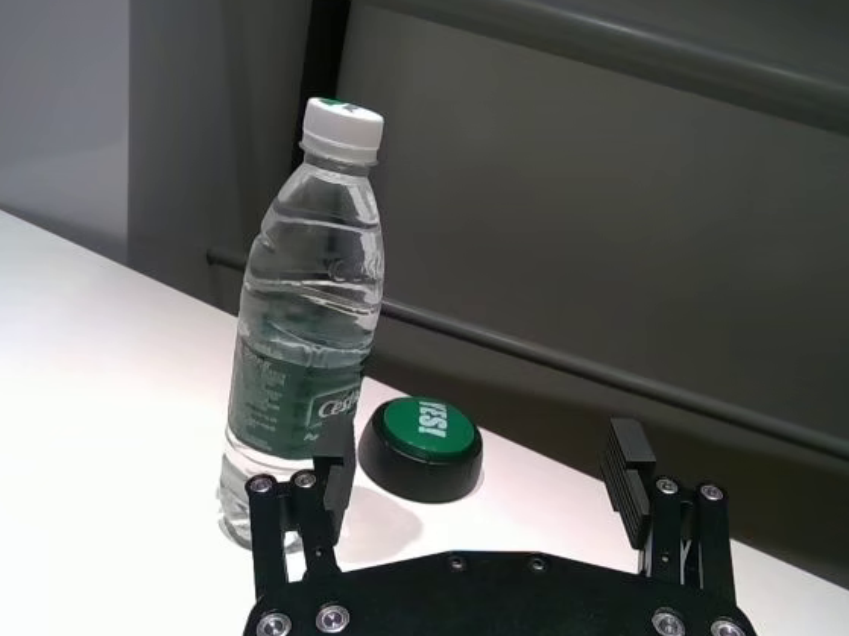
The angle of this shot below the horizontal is 22°.
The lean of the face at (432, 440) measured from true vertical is 79°.
